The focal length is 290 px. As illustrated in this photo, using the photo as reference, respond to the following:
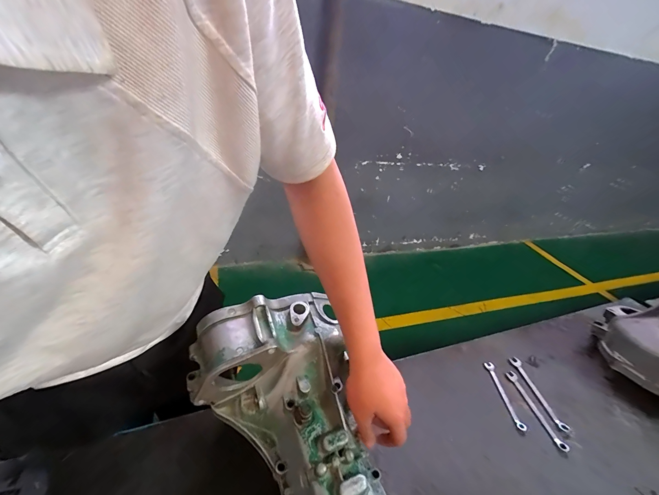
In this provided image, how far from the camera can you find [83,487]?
0.431m

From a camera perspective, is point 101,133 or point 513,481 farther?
point 513,481

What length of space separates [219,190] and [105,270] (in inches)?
4.18

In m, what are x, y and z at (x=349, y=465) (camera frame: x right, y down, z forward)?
(0.024, 0.263, 0.353)

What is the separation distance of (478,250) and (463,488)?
2299 millimetres

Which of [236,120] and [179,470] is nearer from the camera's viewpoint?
[236,120]

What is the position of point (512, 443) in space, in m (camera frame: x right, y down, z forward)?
(0.358, 0.384, 0.572)

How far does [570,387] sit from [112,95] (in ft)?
3.166

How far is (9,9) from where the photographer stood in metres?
0.118

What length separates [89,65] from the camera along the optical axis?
0.144 metres

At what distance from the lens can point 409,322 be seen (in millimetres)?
1734

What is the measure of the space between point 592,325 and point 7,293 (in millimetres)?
1144

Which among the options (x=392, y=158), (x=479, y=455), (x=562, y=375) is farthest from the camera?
(x=392, y=158)

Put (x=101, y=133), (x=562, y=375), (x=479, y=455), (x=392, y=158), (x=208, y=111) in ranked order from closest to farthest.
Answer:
(x=101, y=133) < (x=208, y=111) < (x=479, y=455) < (x=562, y=375) < (x=392, y=158)

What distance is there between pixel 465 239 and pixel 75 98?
2614mm

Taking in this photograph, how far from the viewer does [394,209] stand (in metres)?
2.116

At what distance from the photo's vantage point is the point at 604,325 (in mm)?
789

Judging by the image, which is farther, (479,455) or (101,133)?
(479,455)

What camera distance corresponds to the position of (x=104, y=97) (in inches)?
6.35

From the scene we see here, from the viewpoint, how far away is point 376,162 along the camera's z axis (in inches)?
74.89

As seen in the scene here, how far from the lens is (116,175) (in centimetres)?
18.6

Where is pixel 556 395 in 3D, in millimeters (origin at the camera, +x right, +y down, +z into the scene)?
(518, 337, 667)

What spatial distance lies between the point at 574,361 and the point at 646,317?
0.189 metres
